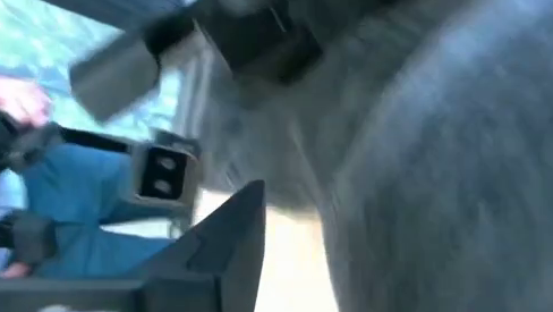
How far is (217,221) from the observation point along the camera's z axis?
0.261 feet

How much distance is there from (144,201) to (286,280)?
13.9 centimetres

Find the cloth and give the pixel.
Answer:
[475,161]

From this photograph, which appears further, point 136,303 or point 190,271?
point 190,271

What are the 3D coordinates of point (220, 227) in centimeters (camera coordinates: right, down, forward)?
(-1.1, 1.4, 7.6)

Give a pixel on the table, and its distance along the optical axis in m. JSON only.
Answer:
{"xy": [277, 280], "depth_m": 0.219}

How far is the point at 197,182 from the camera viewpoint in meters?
0.314

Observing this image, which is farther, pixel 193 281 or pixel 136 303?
pixel 193 281

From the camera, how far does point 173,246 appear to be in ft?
0.227

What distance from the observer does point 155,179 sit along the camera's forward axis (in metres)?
0.297

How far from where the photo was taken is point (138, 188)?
291 mm

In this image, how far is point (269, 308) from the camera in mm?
219

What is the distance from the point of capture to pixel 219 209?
0.284 feet

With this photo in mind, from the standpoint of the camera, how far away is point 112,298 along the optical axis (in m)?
0.035

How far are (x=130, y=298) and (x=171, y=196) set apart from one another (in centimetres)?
27.6

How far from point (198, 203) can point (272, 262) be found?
0.107 m

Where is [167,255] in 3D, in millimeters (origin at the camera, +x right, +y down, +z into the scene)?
(-19, 17, 66)
